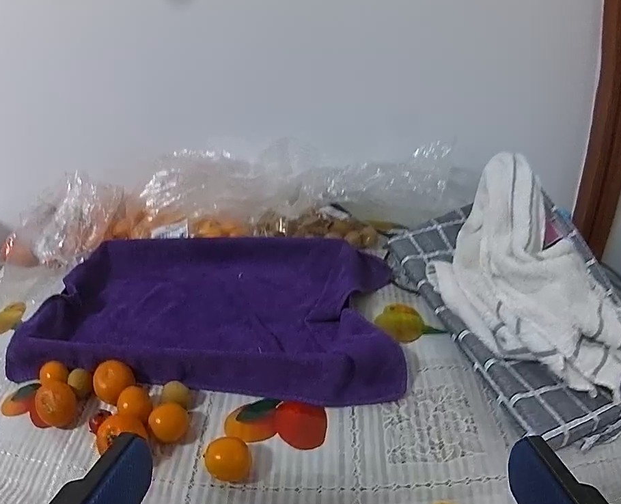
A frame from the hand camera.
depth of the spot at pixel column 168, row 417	29 cm.
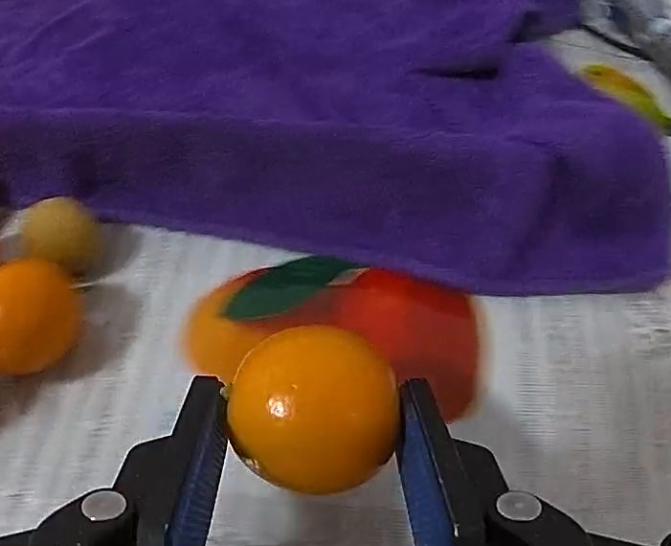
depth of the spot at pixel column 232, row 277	17 cm.
